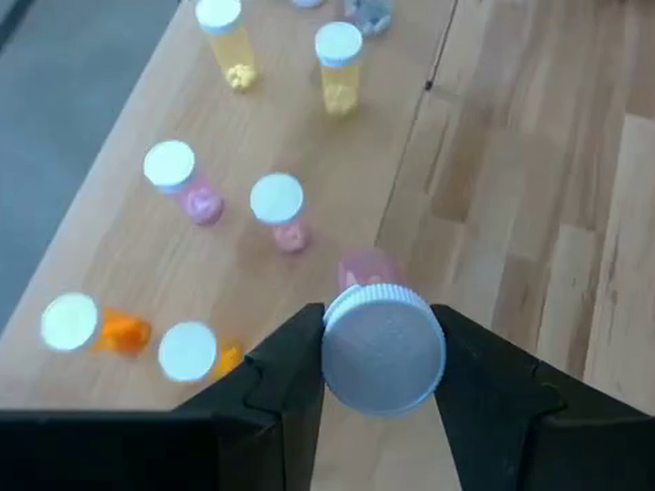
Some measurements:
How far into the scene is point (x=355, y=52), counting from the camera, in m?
About 0.256 m.
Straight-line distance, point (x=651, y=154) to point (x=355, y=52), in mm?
Roughly 367 mm in a straight line.
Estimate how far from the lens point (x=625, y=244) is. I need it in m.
It's about 0.413 m away.
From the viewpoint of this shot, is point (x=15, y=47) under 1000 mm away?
No.
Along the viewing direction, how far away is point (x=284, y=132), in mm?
Maybe 299 mm.
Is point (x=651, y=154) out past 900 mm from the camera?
No.
